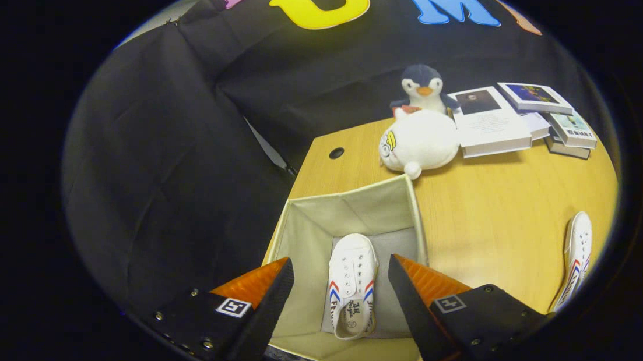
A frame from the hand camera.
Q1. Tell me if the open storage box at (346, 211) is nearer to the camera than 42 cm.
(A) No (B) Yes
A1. B

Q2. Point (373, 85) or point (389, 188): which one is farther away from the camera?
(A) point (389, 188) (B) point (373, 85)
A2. B

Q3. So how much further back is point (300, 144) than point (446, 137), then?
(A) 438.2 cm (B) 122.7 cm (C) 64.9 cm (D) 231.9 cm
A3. C

